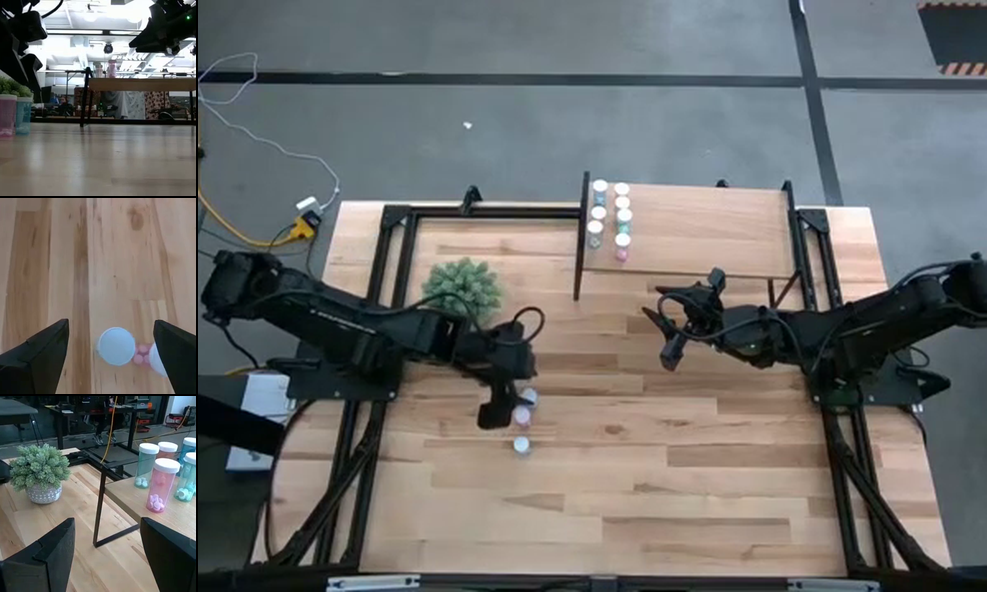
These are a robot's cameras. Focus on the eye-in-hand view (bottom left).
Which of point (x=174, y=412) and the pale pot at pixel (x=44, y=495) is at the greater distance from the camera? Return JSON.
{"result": "point (x=174, y=412)"}
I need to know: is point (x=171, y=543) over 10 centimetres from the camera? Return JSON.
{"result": false}
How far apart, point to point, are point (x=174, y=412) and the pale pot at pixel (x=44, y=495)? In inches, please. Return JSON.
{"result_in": 217}
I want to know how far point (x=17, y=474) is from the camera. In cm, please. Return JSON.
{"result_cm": 40}
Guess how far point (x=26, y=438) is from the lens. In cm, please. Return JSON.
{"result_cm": 344}
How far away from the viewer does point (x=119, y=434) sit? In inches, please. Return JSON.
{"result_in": 145}
